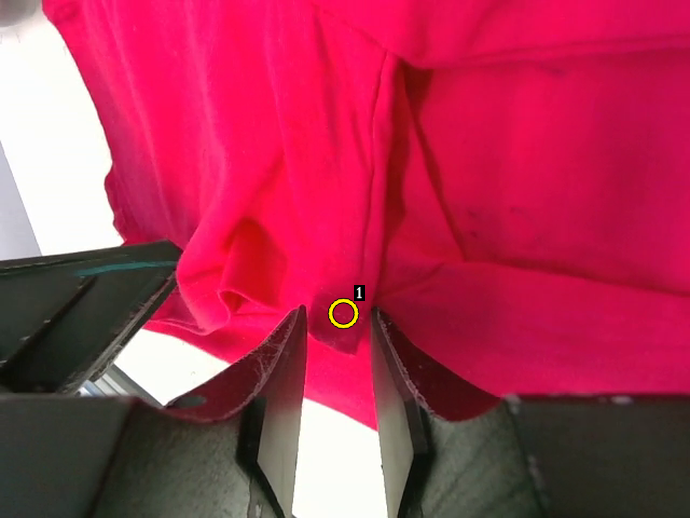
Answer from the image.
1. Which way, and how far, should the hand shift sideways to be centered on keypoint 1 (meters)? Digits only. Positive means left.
-0.002
